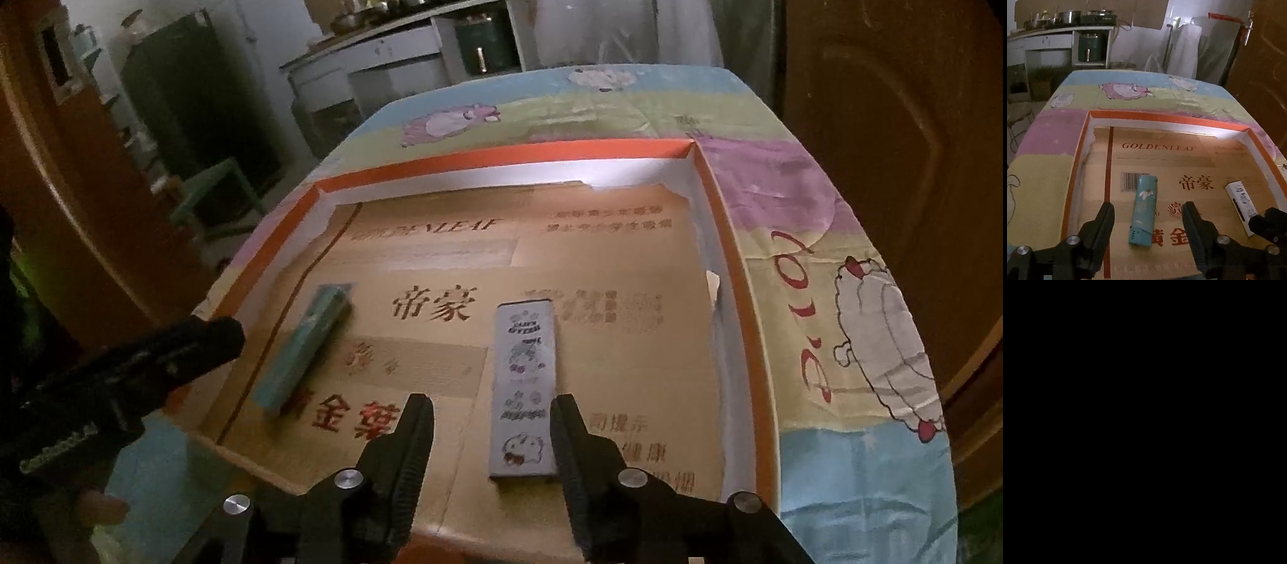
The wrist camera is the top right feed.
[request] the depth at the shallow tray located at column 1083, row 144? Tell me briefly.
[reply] Roughly 21.9 centimeters from the viewpoint.
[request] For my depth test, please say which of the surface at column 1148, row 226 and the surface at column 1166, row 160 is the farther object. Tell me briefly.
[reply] I'd go with the surface at column 1166, row 160.
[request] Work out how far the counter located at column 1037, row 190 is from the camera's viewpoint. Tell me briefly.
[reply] 17.2 centimeters from the camera.
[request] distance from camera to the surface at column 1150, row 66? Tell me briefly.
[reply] Close to 123.2 centimeters.
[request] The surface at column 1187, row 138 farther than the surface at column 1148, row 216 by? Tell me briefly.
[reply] 12.9 centimeters more distance.
